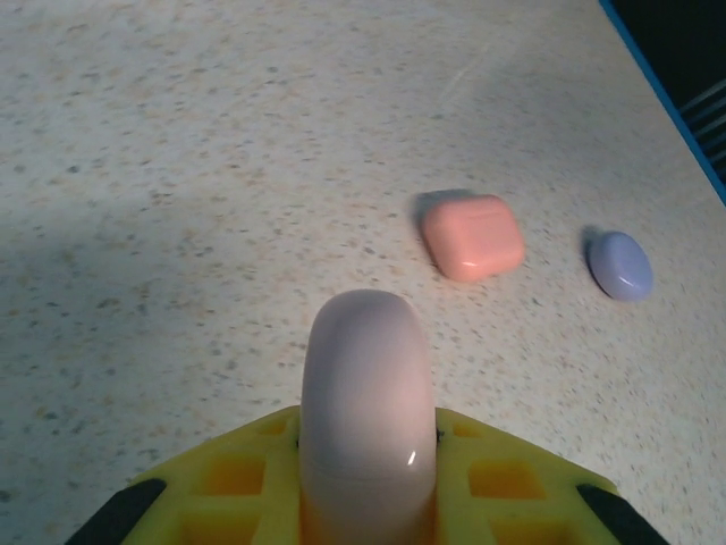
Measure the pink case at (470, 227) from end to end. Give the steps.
Physical size ≈ 4.2 cm
Opposite edges: (461, 199), (486, 277)
Size in the image = √((486 - 461)² + (277 - 199)²) = 82 px
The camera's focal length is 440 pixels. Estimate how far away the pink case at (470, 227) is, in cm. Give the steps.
Depth = focal length × physical size / size in the image = 440 × 4.2 / 82 = 22.5 cm
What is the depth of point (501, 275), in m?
0.251
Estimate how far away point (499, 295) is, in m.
0.243
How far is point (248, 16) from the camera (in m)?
0.230
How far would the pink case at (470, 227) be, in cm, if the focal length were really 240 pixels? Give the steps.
Depth = focal length × physical size / size in the image = 240 × 4.2 / 82 = 12.3 cm
